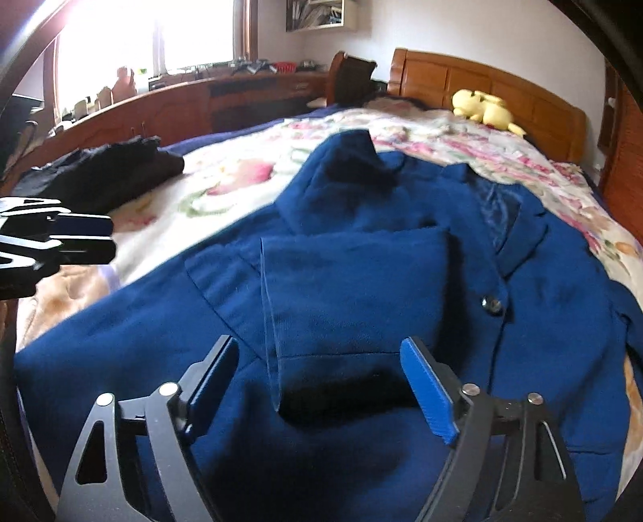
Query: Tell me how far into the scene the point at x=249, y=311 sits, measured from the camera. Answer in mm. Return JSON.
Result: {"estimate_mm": 173}
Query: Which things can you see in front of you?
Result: I can see a bed with a wooden headboard, a blue jacket, a floral bedspread, a yellow plush toy, a black cloth item, a window and a wall shelf.
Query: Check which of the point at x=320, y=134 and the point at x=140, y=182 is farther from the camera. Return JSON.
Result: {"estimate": "point at x=320, y=134"}
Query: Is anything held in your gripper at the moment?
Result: No, the jaws in the foreground are open with nothing gripped between them.
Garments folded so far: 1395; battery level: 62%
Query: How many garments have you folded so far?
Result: 1395 garments
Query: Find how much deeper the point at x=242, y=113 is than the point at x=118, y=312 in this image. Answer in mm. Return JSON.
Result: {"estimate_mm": 849}
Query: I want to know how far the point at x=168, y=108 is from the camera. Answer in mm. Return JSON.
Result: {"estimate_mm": 718}
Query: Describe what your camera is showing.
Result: A blue buttoned jacket lies spread out on a bed with a floral cover in a bright bedroom, with gripper jaws in the foreground.
